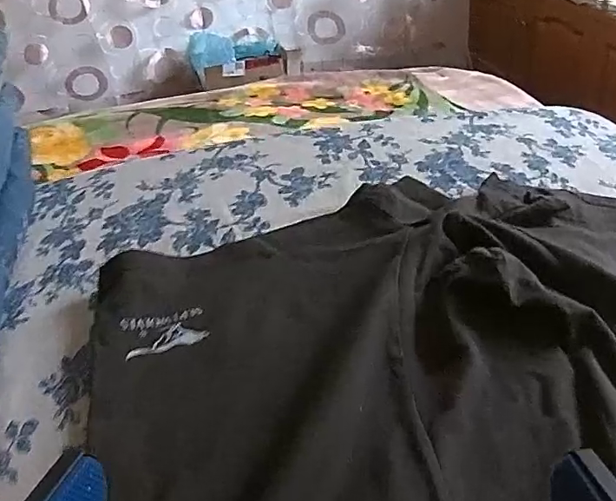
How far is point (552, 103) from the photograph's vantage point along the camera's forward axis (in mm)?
1710

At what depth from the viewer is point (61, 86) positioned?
5.828 ft

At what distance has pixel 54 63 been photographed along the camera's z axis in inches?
68.01

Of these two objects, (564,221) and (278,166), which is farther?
(278,166)

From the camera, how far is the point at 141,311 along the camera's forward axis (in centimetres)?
25.7

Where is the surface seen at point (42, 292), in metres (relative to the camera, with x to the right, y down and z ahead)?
(-0.157, 0.021, 0.289)

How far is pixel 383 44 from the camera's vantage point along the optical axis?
200.6 cm

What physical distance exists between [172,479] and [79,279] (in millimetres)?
158

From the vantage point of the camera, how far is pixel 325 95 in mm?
1277

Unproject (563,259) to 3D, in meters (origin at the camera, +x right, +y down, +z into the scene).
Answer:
(0.135, 0.002, 0.262)

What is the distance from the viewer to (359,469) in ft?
0.596

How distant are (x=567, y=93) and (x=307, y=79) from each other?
0.926m

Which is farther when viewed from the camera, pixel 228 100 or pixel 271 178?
pixel 228 100

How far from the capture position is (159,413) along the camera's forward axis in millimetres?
210

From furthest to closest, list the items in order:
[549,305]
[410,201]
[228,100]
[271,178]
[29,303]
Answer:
[228,100] > [271,178] > [410,201] > [29,303] > [549,305]

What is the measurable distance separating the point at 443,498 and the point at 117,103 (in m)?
1.981

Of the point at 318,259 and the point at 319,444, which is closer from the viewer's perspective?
the point at 319,444

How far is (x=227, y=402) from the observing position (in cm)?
21.5

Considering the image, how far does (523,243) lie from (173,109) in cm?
109.1

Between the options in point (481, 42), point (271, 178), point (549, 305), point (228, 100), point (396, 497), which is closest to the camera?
point (396, 497)

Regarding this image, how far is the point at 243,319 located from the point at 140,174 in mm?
201

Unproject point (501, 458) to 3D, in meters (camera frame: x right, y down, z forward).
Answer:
(0.073, 0.077, 0.182)

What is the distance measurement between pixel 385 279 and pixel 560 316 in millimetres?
87
